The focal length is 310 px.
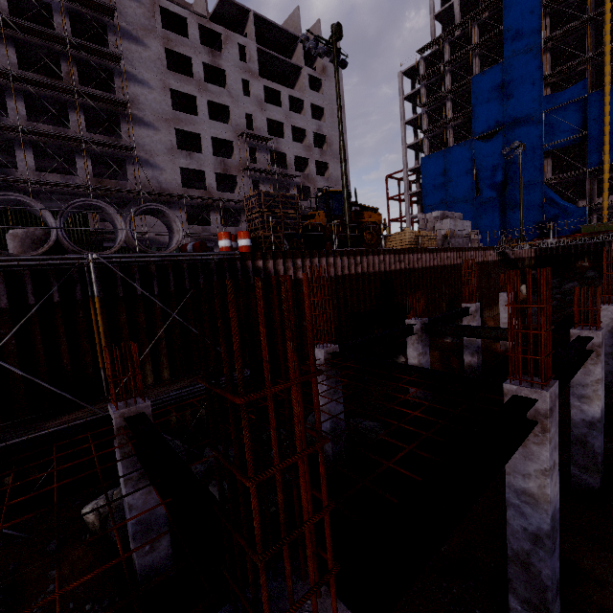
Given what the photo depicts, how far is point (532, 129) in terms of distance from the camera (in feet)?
125

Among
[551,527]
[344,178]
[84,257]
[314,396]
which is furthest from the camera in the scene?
[344,178]

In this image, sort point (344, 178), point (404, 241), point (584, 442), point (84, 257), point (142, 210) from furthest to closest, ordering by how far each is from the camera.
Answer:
point (404, 241) > point (344, 178) > point (142, 210) > point (584, 442) > point (84, 257)

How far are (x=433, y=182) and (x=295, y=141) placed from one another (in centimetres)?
2248

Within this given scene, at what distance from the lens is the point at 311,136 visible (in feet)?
147

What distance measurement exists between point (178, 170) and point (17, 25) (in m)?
14.6

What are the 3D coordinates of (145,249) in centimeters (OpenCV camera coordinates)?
(-531, -188, 1009)

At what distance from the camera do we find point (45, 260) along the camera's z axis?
766cm

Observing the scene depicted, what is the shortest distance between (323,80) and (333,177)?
1398 cm

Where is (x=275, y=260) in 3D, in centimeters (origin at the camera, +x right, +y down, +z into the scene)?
(-131, -195, 1288)

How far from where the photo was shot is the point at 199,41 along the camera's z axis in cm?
3416

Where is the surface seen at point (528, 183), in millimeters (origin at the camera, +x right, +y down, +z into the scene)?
(28259, -15686, 39062)

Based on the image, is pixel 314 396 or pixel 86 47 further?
pixel 86 47

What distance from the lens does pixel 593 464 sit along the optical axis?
8.25 metres

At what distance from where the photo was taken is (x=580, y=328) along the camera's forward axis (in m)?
8.31

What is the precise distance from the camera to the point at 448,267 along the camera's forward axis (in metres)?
22.5

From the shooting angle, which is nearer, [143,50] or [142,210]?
[142,210]

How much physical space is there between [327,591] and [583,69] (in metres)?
54.6

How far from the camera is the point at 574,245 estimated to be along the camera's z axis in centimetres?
3192

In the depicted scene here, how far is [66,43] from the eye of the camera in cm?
2616

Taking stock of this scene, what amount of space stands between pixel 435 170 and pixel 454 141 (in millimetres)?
7952

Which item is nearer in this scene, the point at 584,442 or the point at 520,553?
the point at 520,553

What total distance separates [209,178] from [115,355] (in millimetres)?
34150
